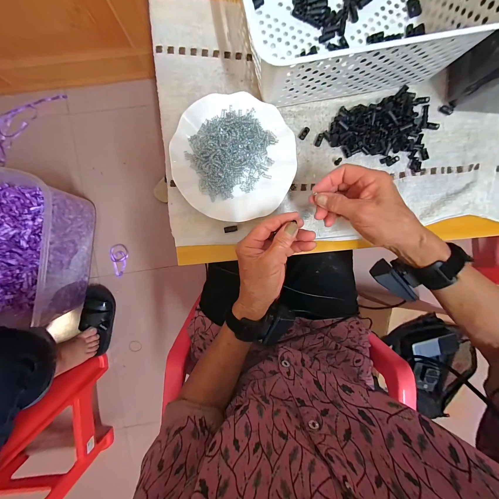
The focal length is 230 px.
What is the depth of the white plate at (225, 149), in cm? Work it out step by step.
Edge pixels: (236, 92), (235, 223)
True size ≈ 20.2 cm
Size in the image = sqrt((236 - 235)^2 + (223 - 92)^2) = 131 px
Depth = focal length * true size / size in the image = 230 * 20.2 / 131 = 35.5 cm
